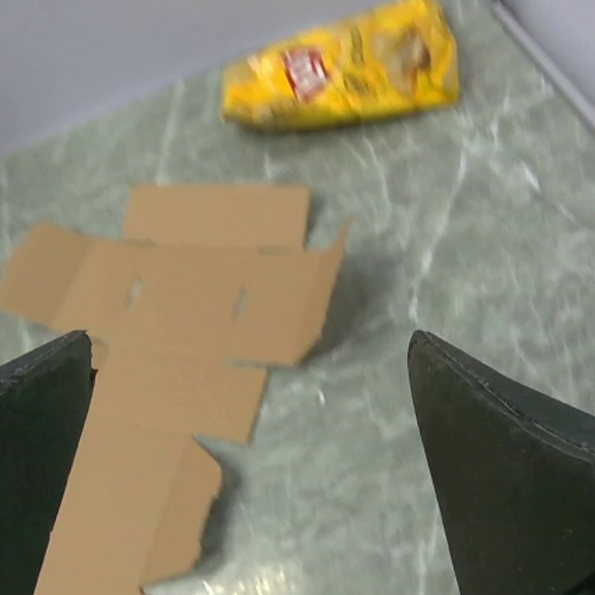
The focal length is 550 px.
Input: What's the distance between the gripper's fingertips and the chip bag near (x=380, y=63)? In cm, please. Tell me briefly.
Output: About 43 cm straight-line.
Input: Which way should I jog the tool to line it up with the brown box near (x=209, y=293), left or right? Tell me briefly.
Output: The brown box? left.
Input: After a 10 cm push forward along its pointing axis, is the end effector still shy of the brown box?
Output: Yes
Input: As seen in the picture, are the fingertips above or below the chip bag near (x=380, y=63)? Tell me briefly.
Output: The fingertips appear below the chip bag near (x=380, y=63) in the picture.
